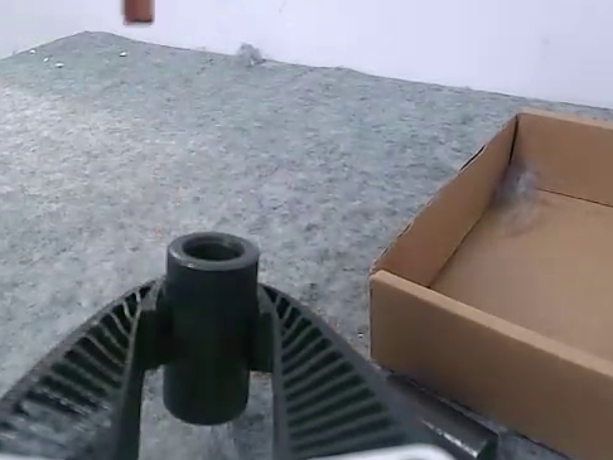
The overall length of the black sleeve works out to 3.9 centimeters.
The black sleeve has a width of 2.0 centimeters.
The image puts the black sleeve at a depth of 11.1 centimeters.
